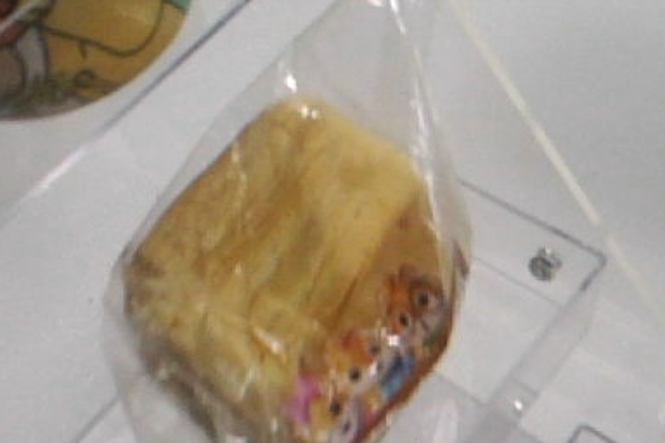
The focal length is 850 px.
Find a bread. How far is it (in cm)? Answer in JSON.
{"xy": [288, 286], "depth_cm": 16.5}
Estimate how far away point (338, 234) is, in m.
0.168
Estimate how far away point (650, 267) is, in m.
0.357
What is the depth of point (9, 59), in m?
0.154
